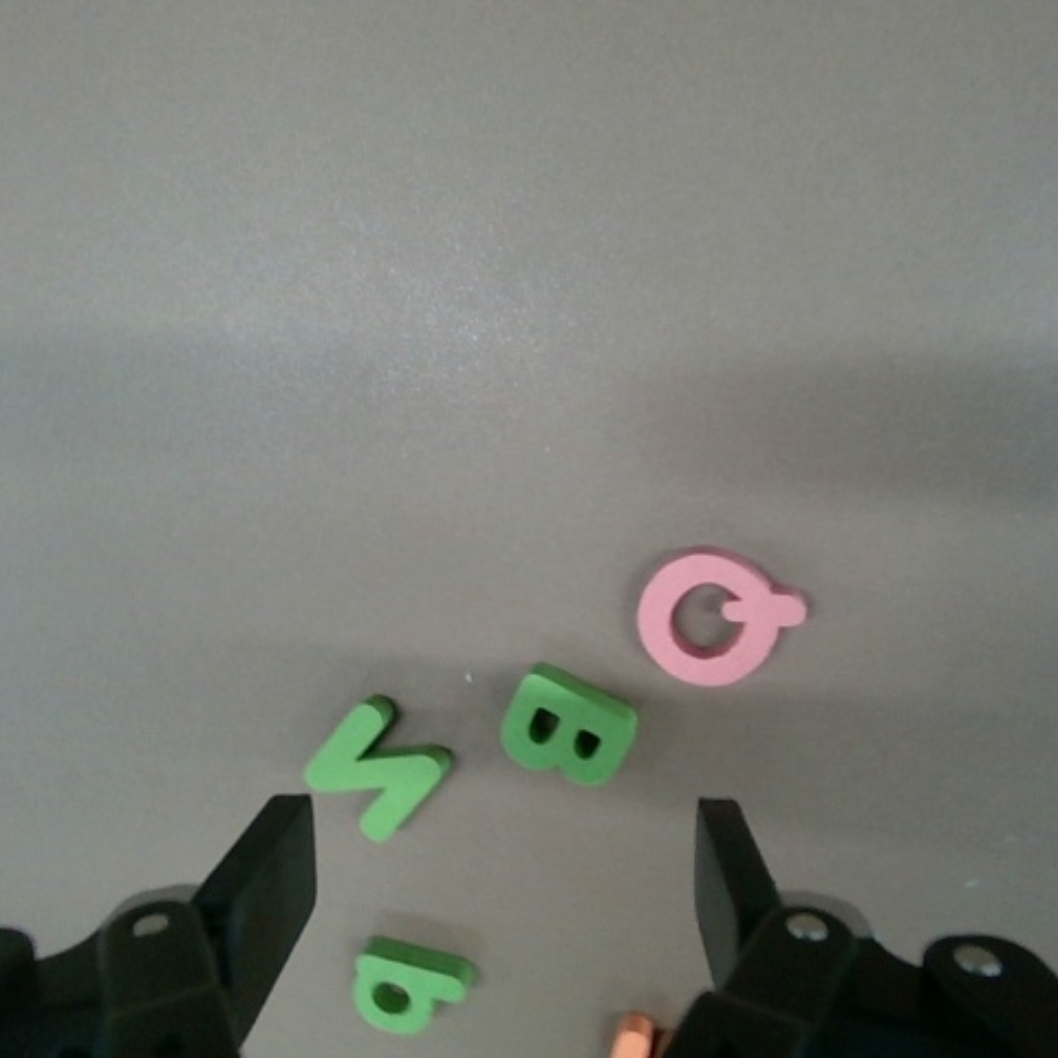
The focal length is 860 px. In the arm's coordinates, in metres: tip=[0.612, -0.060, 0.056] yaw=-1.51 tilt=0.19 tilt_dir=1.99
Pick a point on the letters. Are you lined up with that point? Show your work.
Letters: pixel (567, 728)
Spot straight below the gripper: (554, 747)
Error right in the picture ≈ 0.003 m
Error up in the picture ≈ 0.006 m
Picture right, in the arm's axes = (cos(yaw), sin(yaw)) = (cos(-1.51), sin(-1.51)) = (0.061, -0.998)
Picture up, in the arm's axes = (-sin(yaw), cos(yaw)) = (0.998, 0.061)
Move = error right * picture right + error up * picture up = 0.003 * (0.061, -0.998) + 0.006 * (0.998, 0.061) = (0.006, -0.003) m
Target = tip + move = (0.612, -0.060) + (0.006, -0.003) = (0.618, -0.063) m
Distance to move = sqrt(0.006^2 + (-0.003)^2) = 0.007 m
Lined up (within 0.02 m)? 0.007 < 0.02, so yes
